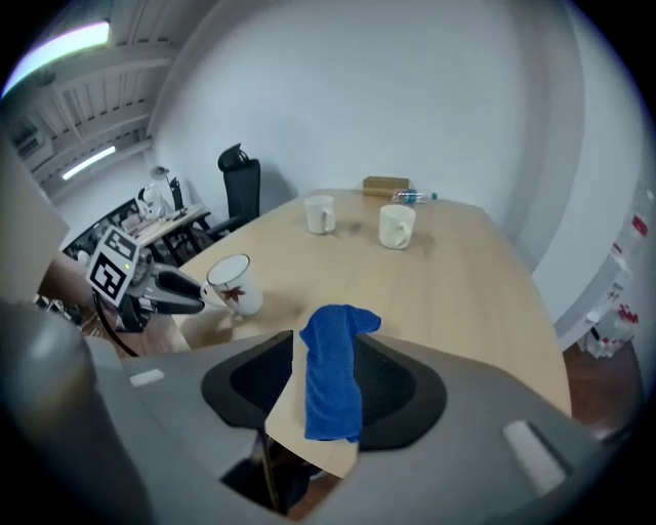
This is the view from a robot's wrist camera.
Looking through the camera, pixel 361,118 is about 62.3 centimeters away.
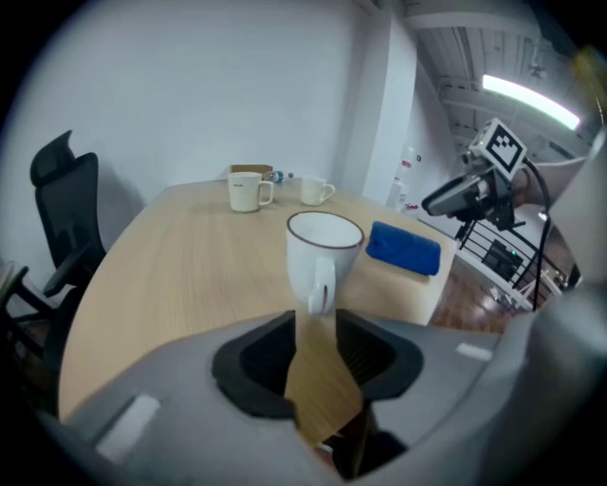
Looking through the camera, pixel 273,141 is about 76.9 centimeters away.
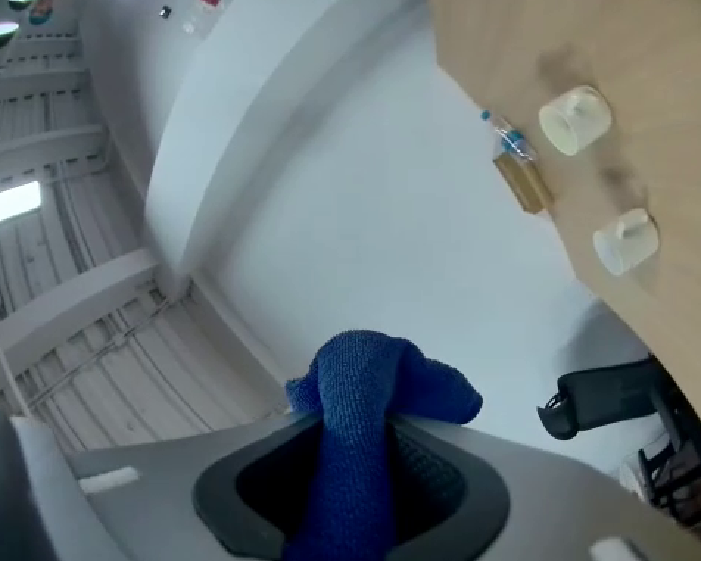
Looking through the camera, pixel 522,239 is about 73.1 centimeters away.
